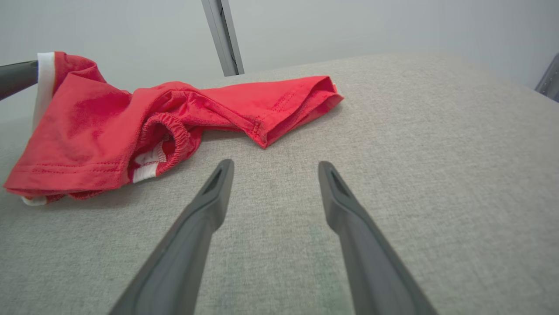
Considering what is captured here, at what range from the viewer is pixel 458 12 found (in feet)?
1.782

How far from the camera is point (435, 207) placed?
13.6cm

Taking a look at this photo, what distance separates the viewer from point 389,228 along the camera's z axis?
13.0 centimetres

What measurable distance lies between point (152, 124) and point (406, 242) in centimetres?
19.9

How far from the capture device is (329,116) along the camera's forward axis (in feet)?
0.721

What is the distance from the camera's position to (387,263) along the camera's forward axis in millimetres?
61

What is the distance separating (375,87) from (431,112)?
72 millimetres

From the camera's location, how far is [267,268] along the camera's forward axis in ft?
0.402

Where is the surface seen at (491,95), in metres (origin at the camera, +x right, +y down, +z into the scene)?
(0.235, -0.066, 0.224)

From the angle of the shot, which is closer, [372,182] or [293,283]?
[293,283]

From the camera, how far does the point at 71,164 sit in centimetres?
15.1

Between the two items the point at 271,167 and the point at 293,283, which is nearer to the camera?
the point at 293,283

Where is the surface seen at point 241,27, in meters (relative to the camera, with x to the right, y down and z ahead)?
(-0.100, -0.342, 0.570)

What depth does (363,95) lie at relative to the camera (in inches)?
9.68

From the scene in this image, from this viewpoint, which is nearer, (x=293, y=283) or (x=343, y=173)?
(x=293, y=283)

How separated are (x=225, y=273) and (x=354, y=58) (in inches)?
14.58

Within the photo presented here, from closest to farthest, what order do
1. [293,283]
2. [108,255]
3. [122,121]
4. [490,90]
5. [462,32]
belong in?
[293,283], [108,255], [122,121], [490,90], [462,32]

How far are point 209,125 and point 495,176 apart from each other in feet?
0.750

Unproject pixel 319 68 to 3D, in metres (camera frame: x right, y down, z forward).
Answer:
(0.066, -0.138, 0.339)

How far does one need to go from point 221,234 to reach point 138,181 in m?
0.092

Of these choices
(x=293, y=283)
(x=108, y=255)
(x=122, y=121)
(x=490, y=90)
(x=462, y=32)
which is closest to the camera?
(x=293, y=283)

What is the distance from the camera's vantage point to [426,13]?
54.8 centimetres
